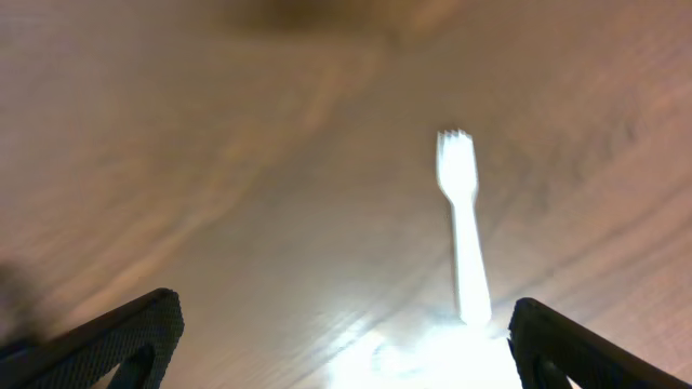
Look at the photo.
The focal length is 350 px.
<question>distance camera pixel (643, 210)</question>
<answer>around 11.0 in</answer>
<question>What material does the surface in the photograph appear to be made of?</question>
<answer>The surface appears to be made of wood.</answer>
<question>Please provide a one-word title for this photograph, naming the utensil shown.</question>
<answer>Fork</answer>
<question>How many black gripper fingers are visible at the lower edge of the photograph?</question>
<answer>Two gripper fingers.</answer>
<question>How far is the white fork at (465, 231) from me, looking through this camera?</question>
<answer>around 11.5 in</answer>
